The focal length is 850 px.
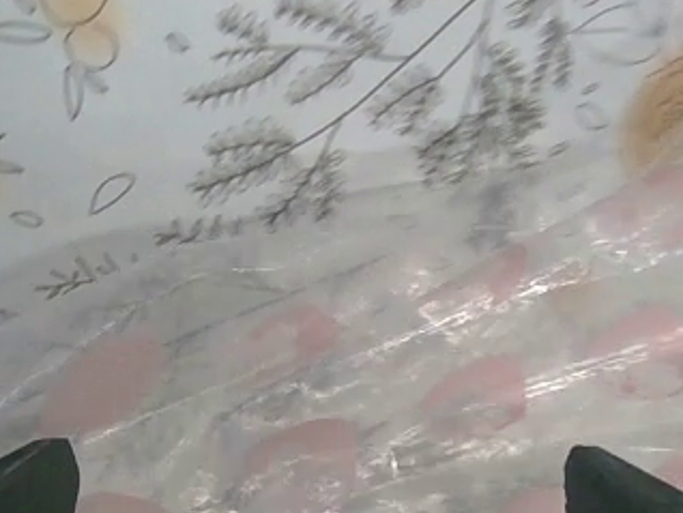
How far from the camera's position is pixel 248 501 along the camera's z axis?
0.689 ft

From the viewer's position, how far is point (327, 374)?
8.27 inches

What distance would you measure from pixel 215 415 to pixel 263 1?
0.094 meters

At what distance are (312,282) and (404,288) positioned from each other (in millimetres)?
25

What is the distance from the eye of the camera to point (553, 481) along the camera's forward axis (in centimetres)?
24.6

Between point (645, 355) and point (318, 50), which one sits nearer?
point (318, 50)

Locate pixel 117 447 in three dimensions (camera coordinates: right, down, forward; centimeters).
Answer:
(-5.3, 4.5, 19.4)

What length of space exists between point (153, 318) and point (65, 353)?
2.1 centimetres

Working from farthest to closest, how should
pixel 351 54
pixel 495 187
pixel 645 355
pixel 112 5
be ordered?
pixel 645 355 > pixel 495 187 > pixel 351 54 > pixel 112 5

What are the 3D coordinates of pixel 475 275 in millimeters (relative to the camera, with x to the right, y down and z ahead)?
(35, 5, 219)

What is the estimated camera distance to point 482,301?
0.222 meters

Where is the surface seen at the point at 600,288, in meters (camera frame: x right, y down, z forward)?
(0.072, 0.009, 0.235)

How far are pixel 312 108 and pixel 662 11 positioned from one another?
3.76 inches

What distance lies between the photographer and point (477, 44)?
8.04 inches

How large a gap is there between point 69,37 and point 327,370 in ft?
0.314

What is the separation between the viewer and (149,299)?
7.45 inches

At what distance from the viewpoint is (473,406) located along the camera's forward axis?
229 millimetres

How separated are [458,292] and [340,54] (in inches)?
2.64

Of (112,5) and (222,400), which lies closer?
(112,5)

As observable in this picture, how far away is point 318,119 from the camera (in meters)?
0.194

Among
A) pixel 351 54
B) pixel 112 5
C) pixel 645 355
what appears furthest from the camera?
pixel 645 355

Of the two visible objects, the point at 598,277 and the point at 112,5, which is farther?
the point at 598,277

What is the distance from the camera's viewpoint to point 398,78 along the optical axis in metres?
0.199
